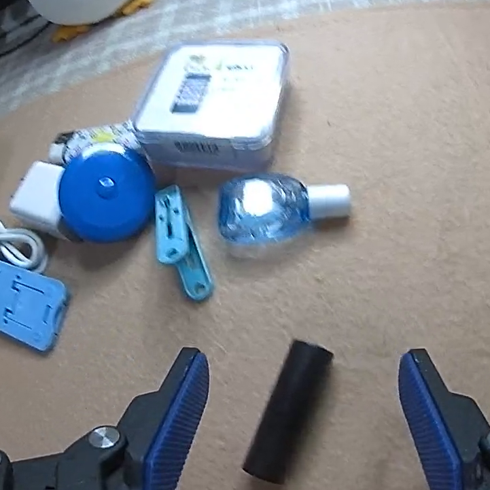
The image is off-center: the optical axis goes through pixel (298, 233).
Using the camera axes x right, y down, z forward, what are the x, y, z coordinates of the blue round disc in inches?
[-3.6, -1.2, 7.2]
Give the teal clip's coordinates in the camera frame, in inches, with axes x right, y down, z forward.
[-1.9, -0.2, 6.3]
What are the coordinates, in inches, of the black cylinder in a camera-centered frame with axes x right, y down, z forward?
[0.0, 1.7, 5.5]
